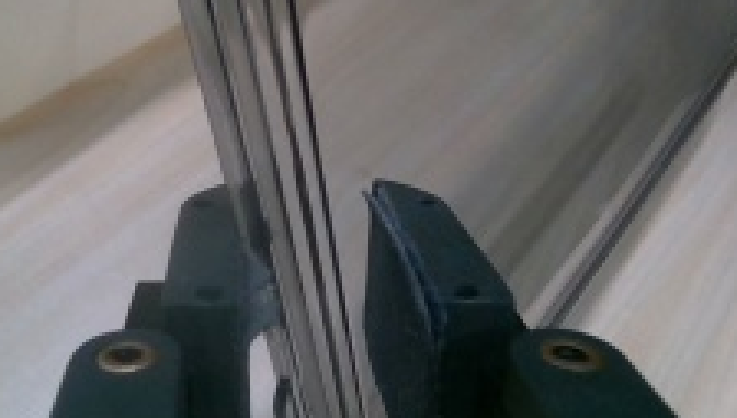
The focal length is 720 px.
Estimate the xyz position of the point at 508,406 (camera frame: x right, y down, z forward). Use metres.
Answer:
(0.014, 0.020, 0.076)

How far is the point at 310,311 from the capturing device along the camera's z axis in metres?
0.090

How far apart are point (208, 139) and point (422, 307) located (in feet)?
0.613

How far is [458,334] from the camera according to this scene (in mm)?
79

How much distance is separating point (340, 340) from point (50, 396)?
0.126m

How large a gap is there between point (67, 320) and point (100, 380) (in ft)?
0.483

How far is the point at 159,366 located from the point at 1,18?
0.532 feet

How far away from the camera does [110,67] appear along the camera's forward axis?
259mm

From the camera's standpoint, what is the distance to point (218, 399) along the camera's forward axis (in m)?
0.078

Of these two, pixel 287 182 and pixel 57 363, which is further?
pixel 57 363

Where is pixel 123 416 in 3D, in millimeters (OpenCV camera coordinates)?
(-21, 18, 60)

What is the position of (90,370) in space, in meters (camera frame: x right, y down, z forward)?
(-0.027, 0.016, 0.066)

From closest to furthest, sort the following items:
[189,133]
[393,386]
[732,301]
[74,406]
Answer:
1. [74,406]
2. [393,386]
3. [189,133]
4. [732,301]

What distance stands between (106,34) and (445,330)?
0.202 metres

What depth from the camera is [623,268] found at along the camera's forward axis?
28.2 centimetres

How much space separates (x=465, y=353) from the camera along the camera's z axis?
80 millimetres

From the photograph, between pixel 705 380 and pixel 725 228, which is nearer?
pixel 705 380

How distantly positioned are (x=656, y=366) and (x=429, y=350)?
0.202 metres

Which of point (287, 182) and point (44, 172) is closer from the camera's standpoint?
point (287, 182)

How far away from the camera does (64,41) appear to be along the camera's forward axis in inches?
8.66

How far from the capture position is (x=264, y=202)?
0.258 ft

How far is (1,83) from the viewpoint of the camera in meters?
0.209

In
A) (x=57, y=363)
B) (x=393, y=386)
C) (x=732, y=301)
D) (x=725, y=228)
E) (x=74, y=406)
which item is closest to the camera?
(x=74, y=406)
